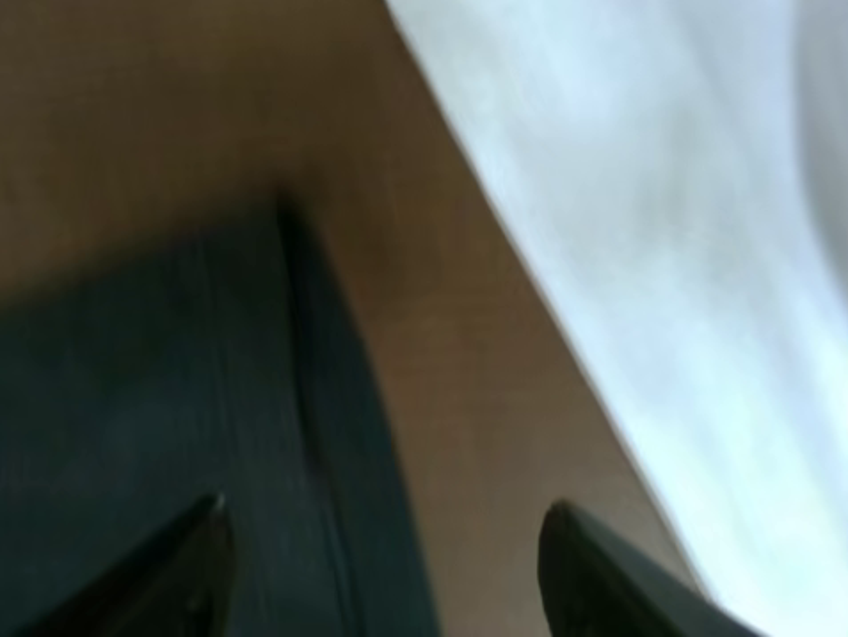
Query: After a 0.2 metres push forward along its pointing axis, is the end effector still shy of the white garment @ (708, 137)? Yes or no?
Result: no
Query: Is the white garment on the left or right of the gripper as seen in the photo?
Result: Right, that's it.
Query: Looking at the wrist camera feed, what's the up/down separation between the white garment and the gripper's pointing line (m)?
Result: Should be 0.051 metres up.
